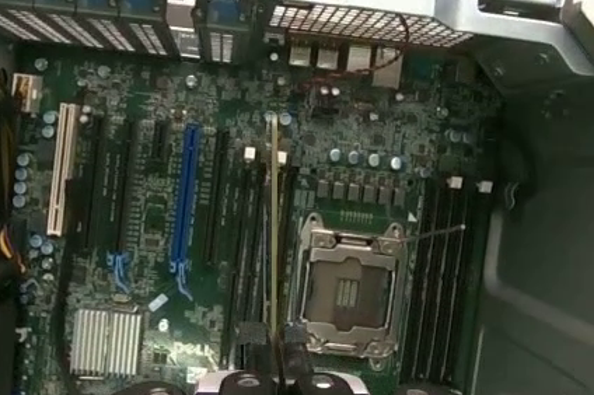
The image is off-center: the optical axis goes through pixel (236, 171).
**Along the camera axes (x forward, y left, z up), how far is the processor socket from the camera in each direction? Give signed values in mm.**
[372, -78, -68]

